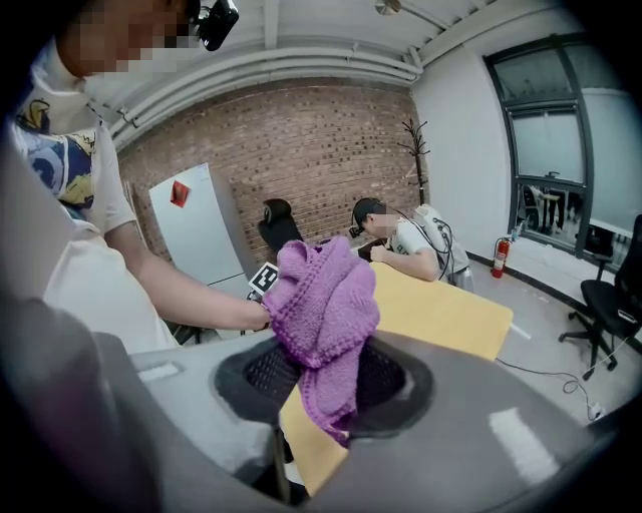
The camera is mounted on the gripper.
> Camera-to-point at (x=247, y=150) range in cm? Use a full sentence.
The z-distance from the camera to the point at (x=247, y=150) is 127 centimeters.
> Who's farther from the camera here, the cloth seen at (x=325, y=311) or the point at (x=402, y=142)? Use a full sentence.
Comparing the point at (x=402, y=142) and the cloth seen at (x=325, y=311), the more distant object is the point at (x=402, y=142).
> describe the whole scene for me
It's an indoor room with white pipes along the ceiling, a pale fridge-like cabinet on the left and a dark-framed window on the right. One person stands at the left with an arm reaching toward a purple knitted item, and another wearing head-mounted gear leans over a yellowish tabletop. A red fire extinguisher, a coat stand and a black office chair are also visible.
> Let me know the depth of the point at (x=244, y=126). Use cm. Use a full sentence.
The depth of the point at (x=244, y=126) is 118 centimeters.
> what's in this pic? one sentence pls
A wrist-mounted camera view of a room where a purple knitted cloth is held up in front of the gripper, with two people, a table and a brick wall around it.
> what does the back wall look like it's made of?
It looks like it's made of brick.
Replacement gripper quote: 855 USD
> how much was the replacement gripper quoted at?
855 USD
